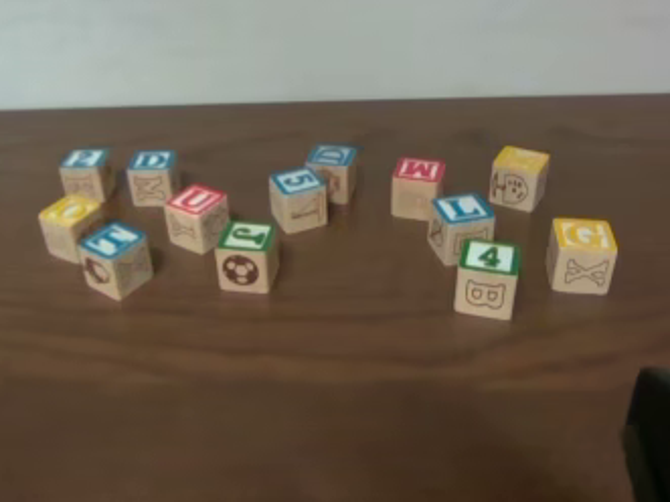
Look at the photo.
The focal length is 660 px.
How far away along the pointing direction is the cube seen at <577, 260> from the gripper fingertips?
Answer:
around 23.9 centimeters
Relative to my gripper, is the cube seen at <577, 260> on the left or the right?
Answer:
right
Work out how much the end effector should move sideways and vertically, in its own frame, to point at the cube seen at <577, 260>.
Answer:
right by 16.1 centimeters, down by 10.4 centimeters
